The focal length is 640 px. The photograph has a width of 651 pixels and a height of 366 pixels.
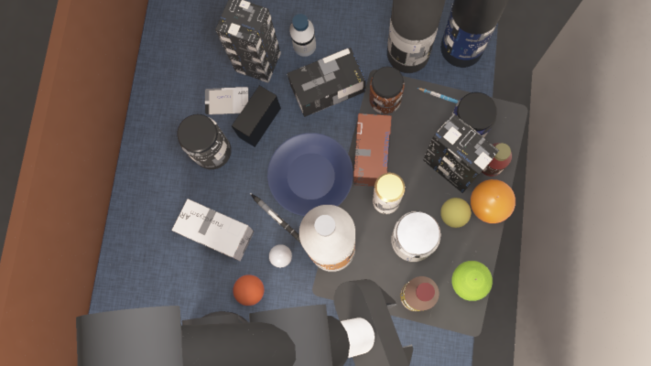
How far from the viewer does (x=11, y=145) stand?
222.8 cm

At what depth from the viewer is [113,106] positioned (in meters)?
1.259

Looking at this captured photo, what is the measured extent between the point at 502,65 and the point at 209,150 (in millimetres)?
1372

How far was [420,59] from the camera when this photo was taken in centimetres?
124.6

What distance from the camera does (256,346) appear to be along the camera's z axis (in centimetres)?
70.6

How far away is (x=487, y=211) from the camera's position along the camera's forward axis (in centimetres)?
117.0

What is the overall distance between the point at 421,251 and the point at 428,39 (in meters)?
0.381

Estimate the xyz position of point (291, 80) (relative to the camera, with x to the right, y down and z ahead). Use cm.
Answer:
(-6.4, -19.5, 123.8)

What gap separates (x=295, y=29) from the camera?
1.231 m

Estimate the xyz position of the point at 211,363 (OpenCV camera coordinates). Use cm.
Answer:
(-11.5, 18.3, 65.5)

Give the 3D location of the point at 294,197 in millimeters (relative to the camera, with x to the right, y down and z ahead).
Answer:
(-60, 28, 1252)

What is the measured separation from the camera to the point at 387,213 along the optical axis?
1.237 m

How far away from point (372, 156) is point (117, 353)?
2.280 feet

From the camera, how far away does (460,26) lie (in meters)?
1.149

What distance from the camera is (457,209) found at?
1.183 meters

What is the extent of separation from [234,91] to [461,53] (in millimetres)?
456

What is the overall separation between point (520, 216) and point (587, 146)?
59.7 centimetres
